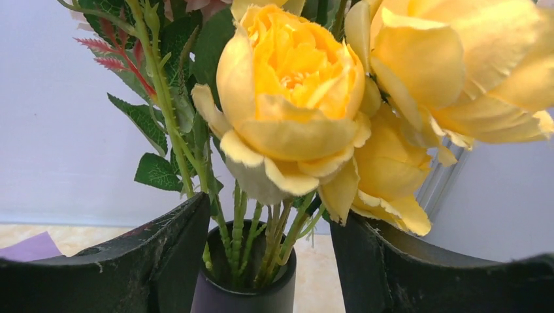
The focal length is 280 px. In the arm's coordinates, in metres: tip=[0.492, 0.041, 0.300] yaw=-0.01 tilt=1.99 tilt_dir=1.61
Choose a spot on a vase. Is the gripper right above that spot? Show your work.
Vase: pixel (220, 298)
Where the gripper would land: (256, 290)
Error right in the picture ~ -0.023 m
Error up in the picture ~ -0.002 m
Picture right, in the arm's axes = (cos(yaw), sin(yaw)) = (cos(-0.01), sin(-0.01)) = (1.000, -0.010)
Picture up, in the arm's axes = (-sin(yaw), cos(yaw)) = (0.010, 1.000)
Move = error right * picture right + error up * picture up = -0.023 * (1.000, -0.010) + (-0.002) * (0.010, 1.000) = (-0.023, -0.002) m
Target = tip + move = (0.492, 0.041) + (-0.023, -0.002) = (0.469, 0.039) m
Length of the move = sqrt((-0.023)**2 + (-0.002)**2) = 0.023 m
Lined up (within 0.02 m)? 0.023 >= 0.02, so no
